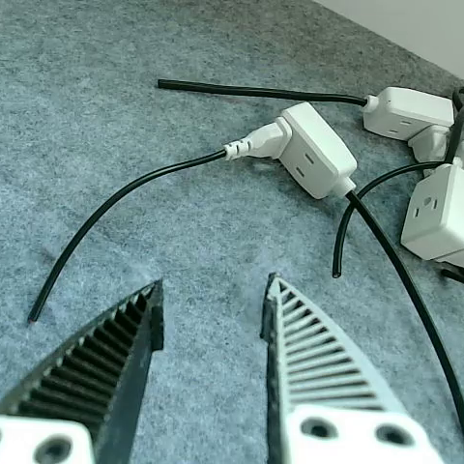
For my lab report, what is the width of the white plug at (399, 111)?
3.1 centimetres
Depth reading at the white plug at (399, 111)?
26.8 centimetres
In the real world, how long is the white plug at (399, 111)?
5.4 centimetres
